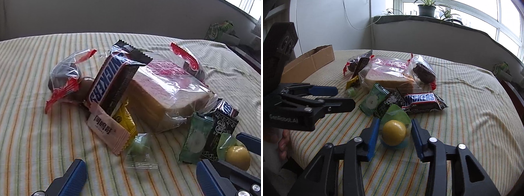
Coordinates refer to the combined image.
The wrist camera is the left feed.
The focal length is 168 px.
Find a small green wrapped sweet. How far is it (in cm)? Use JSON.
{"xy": [141, 150], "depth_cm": 13.7}
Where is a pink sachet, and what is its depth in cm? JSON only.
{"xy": [108, 131], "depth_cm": 13.5}
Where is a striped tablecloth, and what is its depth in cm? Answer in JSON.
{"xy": [8, 153], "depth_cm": 10.3}
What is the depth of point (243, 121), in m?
0.208
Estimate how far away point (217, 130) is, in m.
0.149
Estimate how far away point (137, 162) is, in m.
0.131
